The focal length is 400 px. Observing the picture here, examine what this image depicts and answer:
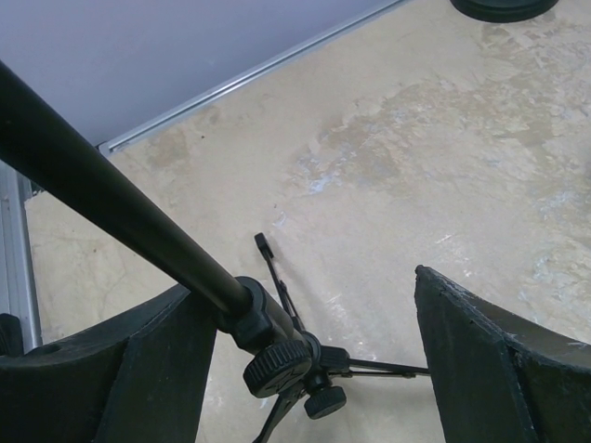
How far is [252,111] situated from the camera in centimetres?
40.0

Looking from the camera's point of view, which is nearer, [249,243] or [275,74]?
[249,243]

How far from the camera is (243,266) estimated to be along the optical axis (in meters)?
0.318

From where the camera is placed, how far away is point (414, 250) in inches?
11.42

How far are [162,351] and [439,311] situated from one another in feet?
0.250

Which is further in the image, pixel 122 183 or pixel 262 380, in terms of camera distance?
pixel 262 380

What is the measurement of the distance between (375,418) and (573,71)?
1.082ft

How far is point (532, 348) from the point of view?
2.84 inches

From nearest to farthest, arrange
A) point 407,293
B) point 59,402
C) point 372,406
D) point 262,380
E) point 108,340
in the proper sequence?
1. point 59,402
2. point 108,340
3. point 262,380
4. point 372,406
5. point 407,293

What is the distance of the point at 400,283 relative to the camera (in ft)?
0.922

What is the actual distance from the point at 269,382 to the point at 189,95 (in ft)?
1.352

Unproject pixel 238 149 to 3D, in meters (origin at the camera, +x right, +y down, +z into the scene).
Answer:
(-0.052, -0.066, 0.380)

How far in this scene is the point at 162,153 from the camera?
40.1 cm

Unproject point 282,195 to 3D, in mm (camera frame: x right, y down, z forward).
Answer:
(-11, -22, 343)

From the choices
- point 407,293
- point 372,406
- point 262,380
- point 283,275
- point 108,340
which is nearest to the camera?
point 108,340

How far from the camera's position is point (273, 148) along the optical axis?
1.215 ft

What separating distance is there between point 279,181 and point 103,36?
0.225 meters

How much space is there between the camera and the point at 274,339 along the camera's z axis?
127mm

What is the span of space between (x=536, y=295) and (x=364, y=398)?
5.16 inches

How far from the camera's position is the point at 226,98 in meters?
0.419

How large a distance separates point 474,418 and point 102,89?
456mm

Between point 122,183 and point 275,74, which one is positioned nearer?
point 122,183

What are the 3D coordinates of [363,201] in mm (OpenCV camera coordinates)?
(55, -16, 321)
